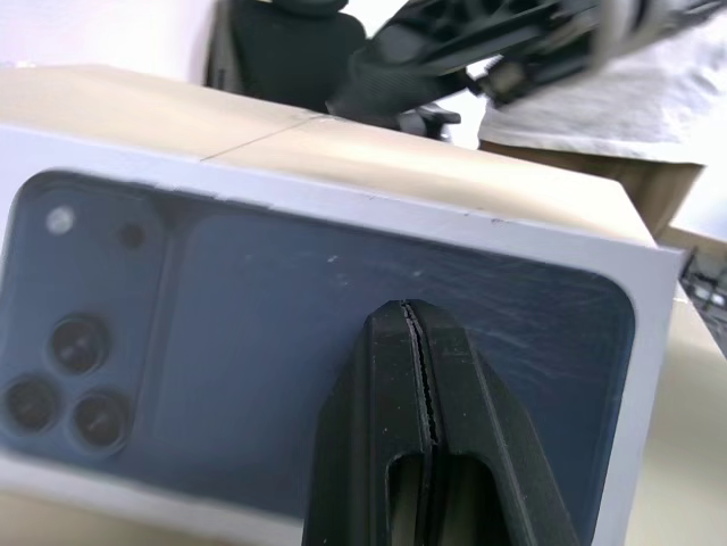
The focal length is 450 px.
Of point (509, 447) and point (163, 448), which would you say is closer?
point (509, 447)

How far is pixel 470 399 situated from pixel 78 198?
0.101m

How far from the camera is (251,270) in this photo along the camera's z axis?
0.348 ft

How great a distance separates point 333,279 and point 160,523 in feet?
0.228

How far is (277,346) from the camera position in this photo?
0.346 feet

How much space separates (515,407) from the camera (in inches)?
2.58

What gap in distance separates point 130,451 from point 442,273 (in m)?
0.085

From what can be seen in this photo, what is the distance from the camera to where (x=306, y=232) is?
0.105 metres

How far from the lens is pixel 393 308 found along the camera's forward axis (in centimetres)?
8.8

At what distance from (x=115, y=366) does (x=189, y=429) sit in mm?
24

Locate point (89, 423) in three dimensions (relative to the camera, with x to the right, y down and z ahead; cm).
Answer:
(-6.6, 3.6, 10.4)

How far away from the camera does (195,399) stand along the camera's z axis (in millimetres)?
105

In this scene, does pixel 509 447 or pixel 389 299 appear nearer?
pixel 509 447

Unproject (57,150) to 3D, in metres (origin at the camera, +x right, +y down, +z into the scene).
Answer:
(-0.075, -0.030, 0.106)

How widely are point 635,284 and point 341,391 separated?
7.2 centimetres

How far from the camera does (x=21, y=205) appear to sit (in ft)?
0.345

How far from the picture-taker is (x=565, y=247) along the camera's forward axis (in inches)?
3.99

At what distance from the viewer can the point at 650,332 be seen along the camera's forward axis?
98 millimetres

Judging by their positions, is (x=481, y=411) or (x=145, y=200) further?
(x=145, y=200)

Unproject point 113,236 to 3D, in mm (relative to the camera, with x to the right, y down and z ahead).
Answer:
(-61, -9, 107)

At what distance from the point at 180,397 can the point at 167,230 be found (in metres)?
0.040
